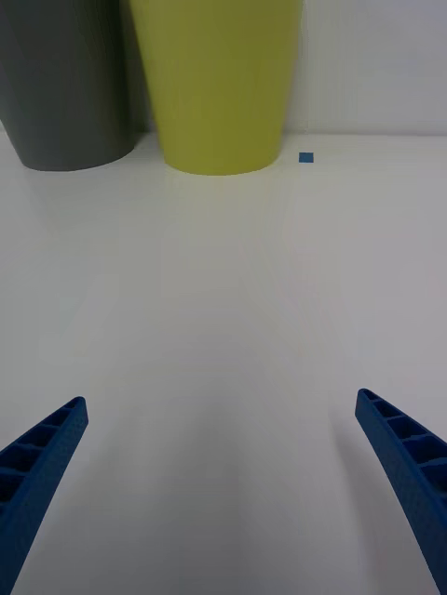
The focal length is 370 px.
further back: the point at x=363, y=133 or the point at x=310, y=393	The point at x=363, y=133
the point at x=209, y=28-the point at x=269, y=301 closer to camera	The point at x=269, y=301
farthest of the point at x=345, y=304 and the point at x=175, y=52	The point at x=175, y=52
